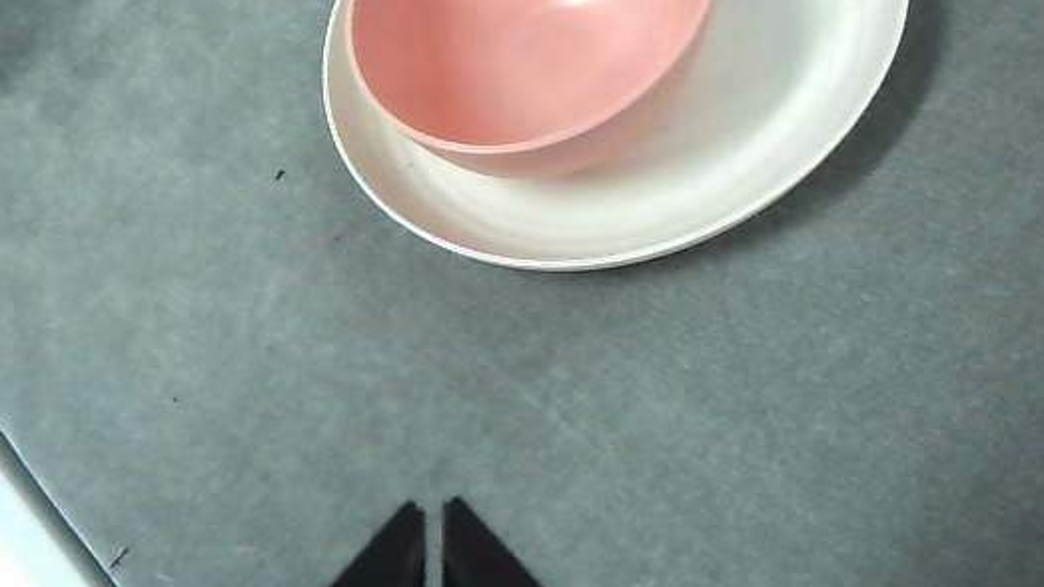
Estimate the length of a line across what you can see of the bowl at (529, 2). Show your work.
True size ≈ 11.9 cm
Edges: (348, 6), (707, 6)
Apparent size = 707 − 348 = 359 px
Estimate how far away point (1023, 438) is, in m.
0.243
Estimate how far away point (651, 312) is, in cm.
29.1
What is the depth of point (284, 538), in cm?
30.7
